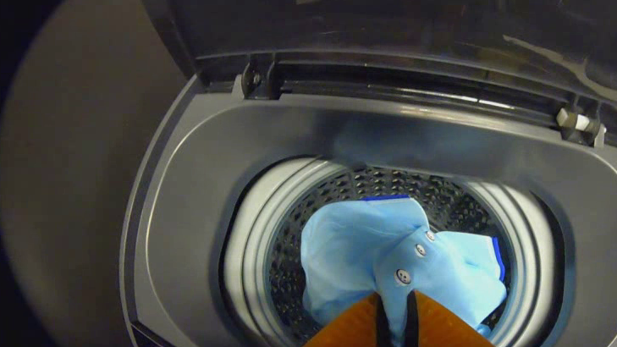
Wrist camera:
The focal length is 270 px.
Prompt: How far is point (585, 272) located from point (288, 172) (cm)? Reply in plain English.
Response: roughly 25.7 cm

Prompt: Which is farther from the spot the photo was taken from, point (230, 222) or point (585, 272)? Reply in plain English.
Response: Probably point (230, 222).

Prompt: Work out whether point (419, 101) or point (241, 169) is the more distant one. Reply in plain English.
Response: It's point (241, 169).

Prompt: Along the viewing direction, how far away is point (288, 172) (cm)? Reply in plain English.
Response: The camera is 23.6 cm from point (288, 172).

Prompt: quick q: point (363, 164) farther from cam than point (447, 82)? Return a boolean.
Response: True

